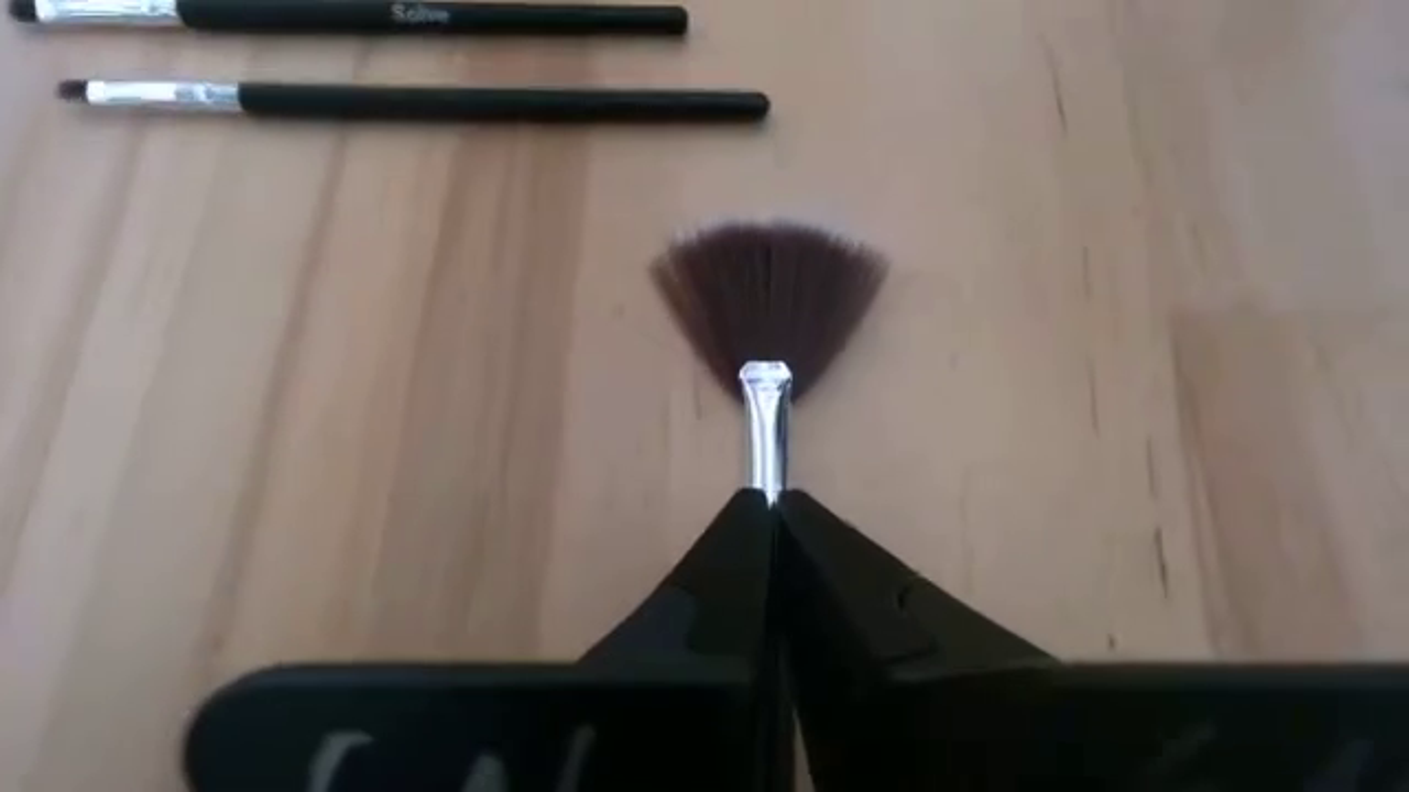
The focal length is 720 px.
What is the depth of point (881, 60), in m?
0.143
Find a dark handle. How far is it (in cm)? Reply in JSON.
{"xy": [344, 102], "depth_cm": 13.4}
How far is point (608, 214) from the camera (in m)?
0.131
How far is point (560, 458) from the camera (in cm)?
11.1
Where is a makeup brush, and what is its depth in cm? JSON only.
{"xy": [771, 284], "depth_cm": 11.9}
